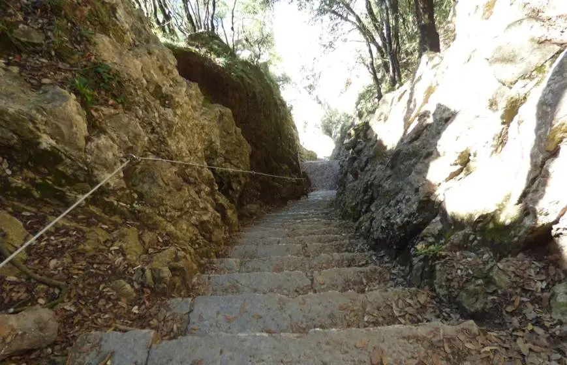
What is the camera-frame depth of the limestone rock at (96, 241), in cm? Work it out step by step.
Opposite edges: (98, 226), (87, 252)
Actual size across the view ≈ 26.9 cm
Size in the image = √((98 − 87)² + (252 − 226)²) = 28 px
Focal length ≈ 260 px
Depth = focal length × actual size / size in the image = 260 × 26.9 / 28 = 249.8 cm
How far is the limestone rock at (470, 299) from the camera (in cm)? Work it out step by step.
Opposite edges: (474, 281), (474, 313)
Actual size across the view ≈ 26.4 cm
Size in the image = 313 − 281 = 32 px
Depth = focal length × actual size / size in the image = 260 × 26.4 / 32 = 214.5 cm
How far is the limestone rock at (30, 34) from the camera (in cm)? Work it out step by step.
Opposite edges: (13, 30), (44, 41)
Actual size across the view ≈ 34.2 cm
Size in the image = √((44 − 13)² + (41 − 30)²) = 33 px
Depth = focal length × actual size / size in the image = 260 × 34.2 / 33 = 269.5 cm
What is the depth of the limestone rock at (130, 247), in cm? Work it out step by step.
Opposite edges: (123, 227), (135, 262)
Actual size across the view ≈ 38.2 cm
Size in the image = √((135 − 123)² + (262 − 227)²) = 37 px
Depth = focal length × actual size / size in the image = 260 × 38.2 / 37 = 268.4 cm
